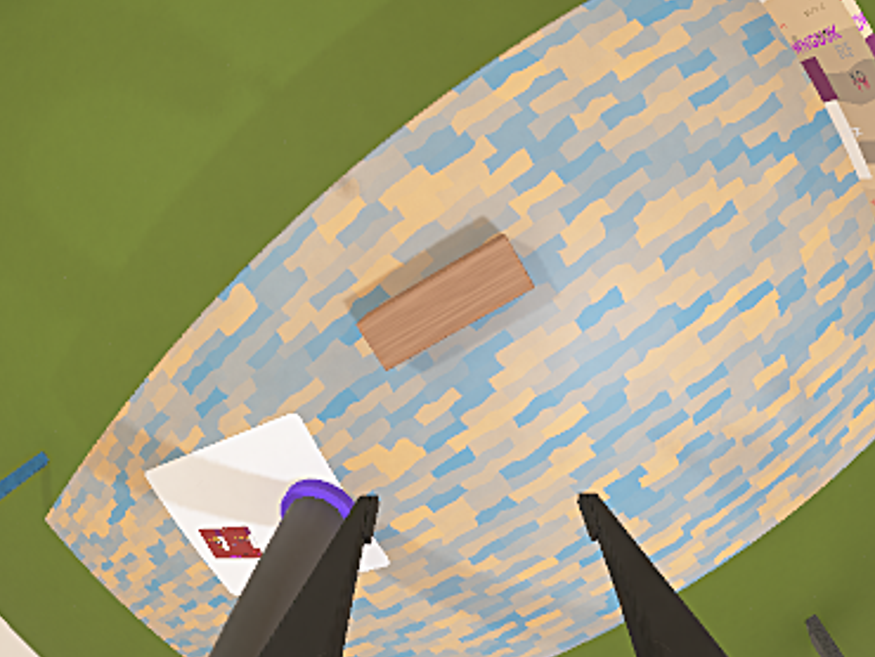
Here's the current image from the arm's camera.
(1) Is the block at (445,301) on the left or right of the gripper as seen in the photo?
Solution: I'm going with left.
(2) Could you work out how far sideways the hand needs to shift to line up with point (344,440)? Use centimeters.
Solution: Approximately 12.2 cm to the left.
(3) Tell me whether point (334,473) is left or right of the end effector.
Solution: Going by the photo, left.
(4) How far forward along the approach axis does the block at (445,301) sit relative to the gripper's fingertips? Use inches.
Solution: Around 9.8 in forward.
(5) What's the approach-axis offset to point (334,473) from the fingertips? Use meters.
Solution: About 0.287 m along the axis.
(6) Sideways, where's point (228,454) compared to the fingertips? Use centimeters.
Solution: Should be 26.9 cm to the left.
